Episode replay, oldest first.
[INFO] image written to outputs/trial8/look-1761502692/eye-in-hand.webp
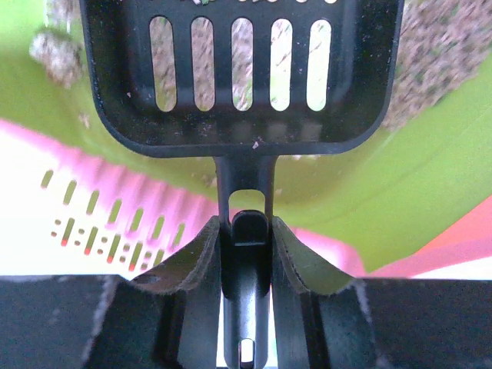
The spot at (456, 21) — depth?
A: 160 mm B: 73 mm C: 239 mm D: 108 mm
A
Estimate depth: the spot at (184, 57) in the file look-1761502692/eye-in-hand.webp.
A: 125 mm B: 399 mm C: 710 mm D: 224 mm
A
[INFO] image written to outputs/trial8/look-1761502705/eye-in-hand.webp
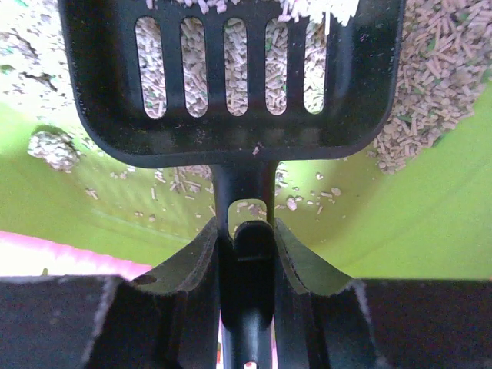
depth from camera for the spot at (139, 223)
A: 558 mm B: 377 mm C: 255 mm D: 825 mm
C
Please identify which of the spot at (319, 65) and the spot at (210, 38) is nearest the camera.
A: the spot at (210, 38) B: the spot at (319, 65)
A
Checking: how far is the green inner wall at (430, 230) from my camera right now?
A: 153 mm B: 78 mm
A
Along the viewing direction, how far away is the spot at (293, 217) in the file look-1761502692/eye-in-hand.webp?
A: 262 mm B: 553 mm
A
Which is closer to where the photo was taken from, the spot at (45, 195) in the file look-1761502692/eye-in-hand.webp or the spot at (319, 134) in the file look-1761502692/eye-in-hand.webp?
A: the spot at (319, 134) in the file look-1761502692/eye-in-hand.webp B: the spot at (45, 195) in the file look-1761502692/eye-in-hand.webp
A
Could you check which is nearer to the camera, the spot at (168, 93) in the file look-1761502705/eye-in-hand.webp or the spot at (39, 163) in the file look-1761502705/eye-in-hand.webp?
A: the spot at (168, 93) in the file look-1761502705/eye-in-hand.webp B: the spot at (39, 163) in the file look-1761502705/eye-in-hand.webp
A
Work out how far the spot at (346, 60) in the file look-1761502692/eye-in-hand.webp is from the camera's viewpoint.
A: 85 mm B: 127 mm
B
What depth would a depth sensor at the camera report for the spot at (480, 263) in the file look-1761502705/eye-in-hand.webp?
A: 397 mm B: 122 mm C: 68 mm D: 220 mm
B
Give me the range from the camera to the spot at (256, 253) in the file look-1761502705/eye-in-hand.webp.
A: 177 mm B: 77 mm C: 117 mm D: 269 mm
C
